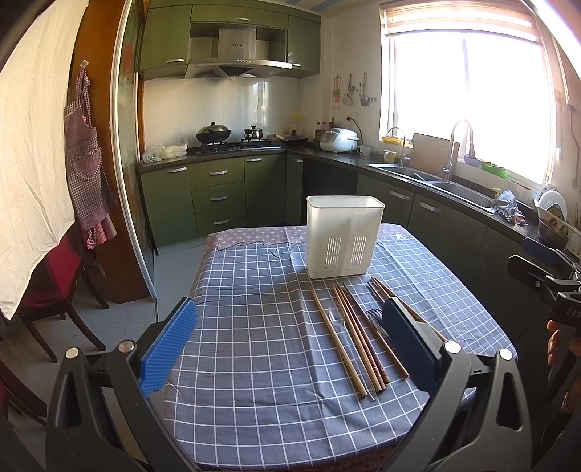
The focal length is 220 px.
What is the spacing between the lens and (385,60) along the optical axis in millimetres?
1300

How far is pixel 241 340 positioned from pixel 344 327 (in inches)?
6.52

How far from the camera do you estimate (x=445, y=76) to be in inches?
38.89

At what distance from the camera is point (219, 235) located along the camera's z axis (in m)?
0.614

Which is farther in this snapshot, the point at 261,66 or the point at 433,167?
the point at 261,66

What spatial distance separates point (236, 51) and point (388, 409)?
2371 mm

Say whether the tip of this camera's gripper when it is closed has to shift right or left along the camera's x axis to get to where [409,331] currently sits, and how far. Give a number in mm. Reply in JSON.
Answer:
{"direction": "right", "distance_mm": 51}

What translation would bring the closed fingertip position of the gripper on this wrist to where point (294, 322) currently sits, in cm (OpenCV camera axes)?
(1.0, 10.5, 22.0)

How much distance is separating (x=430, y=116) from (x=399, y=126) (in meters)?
0.310

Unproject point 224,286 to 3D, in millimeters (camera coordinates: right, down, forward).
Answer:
(-127, 97, 425)

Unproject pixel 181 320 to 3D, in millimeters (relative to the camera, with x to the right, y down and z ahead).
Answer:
(-51, 39, 92)

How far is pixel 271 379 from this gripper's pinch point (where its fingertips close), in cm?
20.0

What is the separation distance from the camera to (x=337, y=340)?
31.1 centimetres

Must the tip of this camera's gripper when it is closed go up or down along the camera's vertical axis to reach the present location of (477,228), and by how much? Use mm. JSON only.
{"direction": "up", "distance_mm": 72}

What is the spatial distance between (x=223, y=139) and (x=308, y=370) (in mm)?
1958

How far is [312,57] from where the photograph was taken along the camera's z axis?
172.9 cm

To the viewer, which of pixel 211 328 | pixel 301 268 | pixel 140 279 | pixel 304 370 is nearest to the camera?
pixel 304 370

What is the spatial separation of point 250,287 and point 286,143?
192.1cm

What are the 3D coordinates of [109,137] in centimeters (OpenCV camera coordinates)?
(-90.0, -50.8, 76.7)

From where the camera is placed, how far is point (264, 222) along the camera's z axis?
2.173 metres

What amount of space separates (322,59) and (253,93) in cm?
82.9

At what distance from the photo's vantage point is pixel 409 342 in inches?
3.00

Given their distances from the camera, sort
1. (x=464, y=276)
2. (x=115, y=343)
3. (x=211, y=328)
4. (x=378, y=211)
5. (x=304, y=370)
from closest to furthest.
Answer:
(x=304, y=370)
(x=211, y=328)
(x=378, y=211)
(x=464, y=276)
(x=115, y=343)

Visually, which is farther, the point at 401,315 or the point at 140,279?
the point at 140,279

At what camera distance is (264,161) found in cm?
186.1

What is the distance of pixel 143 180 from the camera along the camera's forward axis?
1.423m

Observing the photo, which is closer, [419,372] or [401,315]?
[419,372]
